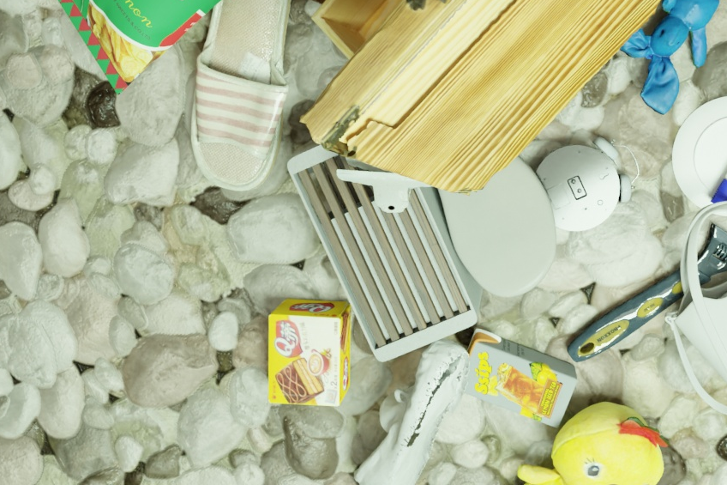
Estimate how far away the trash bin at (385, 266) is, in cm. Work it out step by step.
Opposite edges: (318, 146), (412, 351)
Real size ≈ 24.3 cm
Size in the image = √((412 − 318)² + (351 − 146)²) = 226 px
Focal length ≈ 790 px
Depth = focal length × real size ÷ size in the image = 790 × 24.3 ÷ 226 = 84.9 cm
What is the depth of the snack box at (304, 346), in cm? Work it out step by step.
Opposite edges: (309, 299), (309, 405)
Real size ≈ 12.0 cm
Size in the image = 405 − 299 = 106 px
Depth = focal length × real size ÷ size in the image = 790 × 12.0 ÷ 106 = 89.4 cm
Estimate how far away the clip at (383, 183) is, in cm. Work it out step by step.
Opposite edges: (336, 172), (429, 186)
Real size ≈ 9.3 cm
Size in the image = √((429 − 336)² + (186 − 172)²) = 94 px
Depth = focal length × real size ÷ size in the image = 790 × 9.3 ÷ 94 = 78.2 cm
